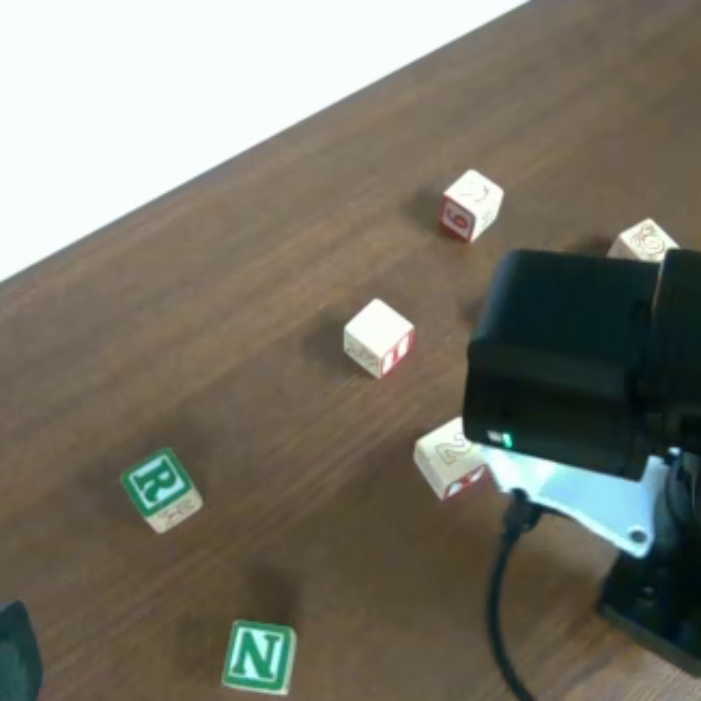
Input: Report the horizontal and vertical correction that brings the gripper in line with the green-printed block at [261, 656]. (in cm) Positive means right and up.
Output: (-6, -19)
Input: how far is the green-printed block at [261, 656] in front of gripper along the direction its pointing
(in cm)
Output: 17
